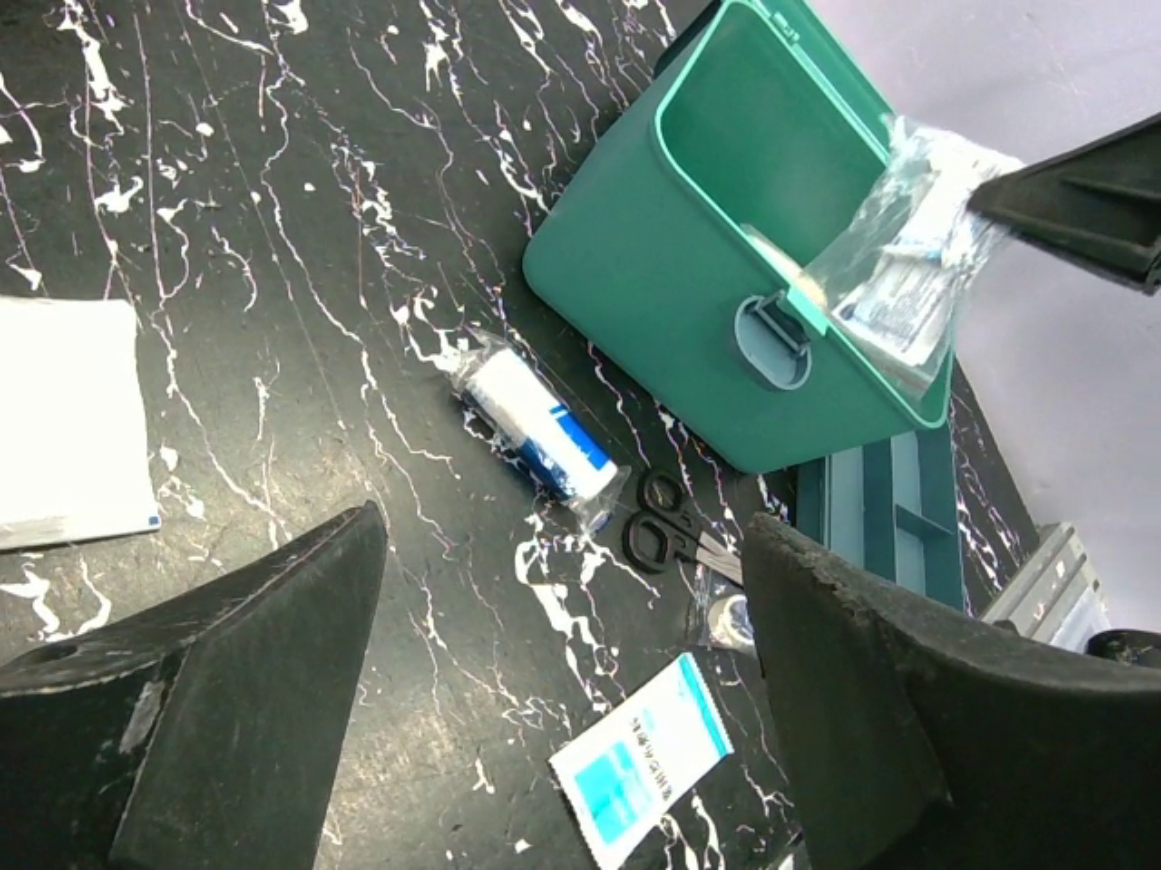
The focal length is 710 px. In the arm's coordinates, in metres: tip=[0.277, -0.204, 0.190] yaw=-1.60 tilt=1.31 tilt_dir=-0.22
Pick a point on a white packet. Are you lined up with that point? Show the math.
White packet: pixel (646, 753)
Going straight down, the gripper lands at: (310, 619)
Gap right in the image ≈ 0.169 m
Gap up in the image ≈ -0.051 m
Image right, in the arm's axes = (cos(yaw), sin(yaw)) = (cos(-1.60), sin(-1.60)) = (-0.029, -1.000)
Image up, in the arm's axes = (-sin(yaw), cos(yaw)) = (1.000, -0.029)
Move = gap right × image right + gap up × image up = 0.169 × (-0.029, -1.000) + (-0.051) × (1.000, -0.029) = (-0.056, -0.168) m
Goal = tip + move = (0.277, -0.204) + (-0.056, -0.168) = (0.221, -0.372) m
Distance to move = √((-0.056)² + (-0.168)²) = 0.177 m
Lined up (within 0.02 m)? 0.177 ≥ 0.02, so no
